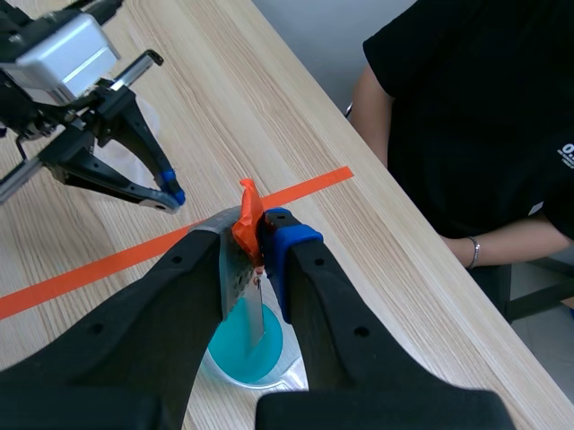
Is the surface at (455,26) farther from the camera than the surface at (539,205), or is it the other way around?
the surface at (539,205)
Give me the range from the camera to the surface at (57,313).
around 32.5 cm
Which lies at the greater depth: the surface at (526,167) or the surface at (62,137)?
the surface at (526,167)
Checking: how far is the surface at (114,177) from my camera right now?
around 24.3 cm
